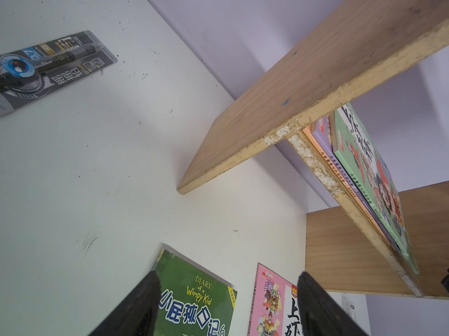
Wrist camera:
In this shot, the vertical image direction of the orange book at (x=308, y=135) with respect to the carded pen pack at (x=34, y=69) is down.
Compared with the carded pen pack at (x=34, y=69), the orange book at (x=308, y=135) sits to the right in the photo.
